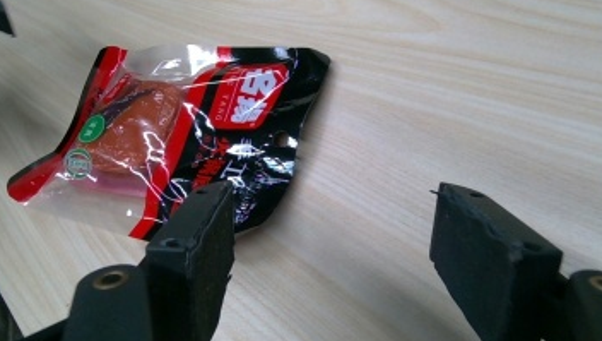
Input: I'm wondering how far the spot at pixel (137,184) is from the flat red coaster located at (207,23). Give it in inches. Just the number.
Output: Not found
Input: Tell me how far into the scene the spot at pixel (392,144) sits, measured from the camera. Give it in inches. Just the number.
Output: 6.4
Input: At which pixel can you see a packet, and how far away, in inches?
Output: (175,143), 7.2 inches
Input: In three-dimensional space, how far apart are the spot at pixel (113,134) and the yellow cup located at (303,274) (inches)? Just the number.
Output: No yellow cup visible
